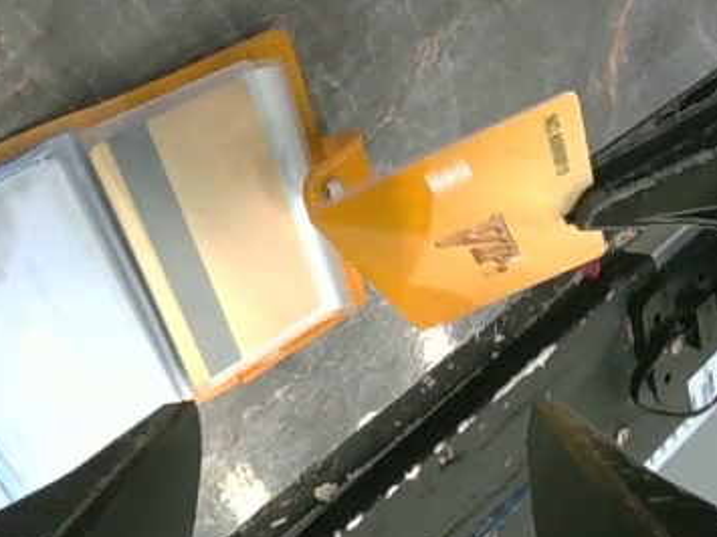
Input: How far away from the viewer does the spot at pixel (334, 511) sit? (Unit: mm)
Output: 356 mm
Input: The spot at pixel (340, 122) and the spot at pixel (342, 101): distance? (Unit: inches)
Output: 0.3 in
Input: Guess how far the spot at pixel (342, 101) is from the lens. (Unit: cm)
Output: 30.8 cm
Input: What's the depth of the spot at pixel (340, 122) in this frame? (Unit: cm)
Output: 31.0 cm
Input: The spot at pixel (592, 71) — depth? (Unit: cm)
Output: 38.4 cm
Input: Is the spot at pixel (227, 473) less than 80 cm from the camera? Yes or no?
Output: yes
